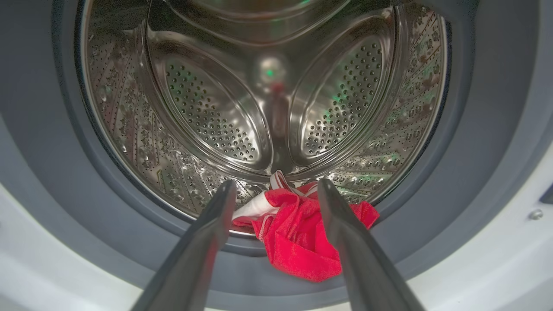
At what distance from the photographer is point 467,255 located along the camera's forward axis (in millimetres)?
165

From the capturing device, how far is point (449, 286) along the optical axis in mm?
179

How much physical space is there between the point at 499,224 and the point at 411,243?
6.3cm

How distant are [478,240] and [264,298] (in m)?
0.18

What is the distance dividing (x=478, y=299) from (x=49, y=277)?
36.6cm

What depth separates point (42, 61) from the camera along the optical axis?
147 mm

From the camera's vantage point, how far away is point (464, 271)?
0.17m

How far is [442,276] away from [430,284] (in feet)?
0.04

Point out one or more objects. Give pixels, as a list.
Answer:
- grey seal [99,216]
- red garment [298,233]
- drum [207,112]

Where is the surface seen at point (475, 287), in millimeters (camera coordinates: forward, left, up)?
(171, -170, -103)

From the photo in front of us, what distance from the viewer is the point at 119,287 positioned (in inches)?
7.02

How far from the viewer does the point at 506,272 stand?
15.8 cm

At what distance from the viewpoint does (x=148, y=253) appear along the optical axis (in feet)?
0.62

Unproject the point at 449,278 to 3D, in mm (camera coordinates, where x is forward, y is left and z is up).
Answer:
(177, -151, -97)

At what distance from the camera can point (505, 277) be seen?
15.9 cm
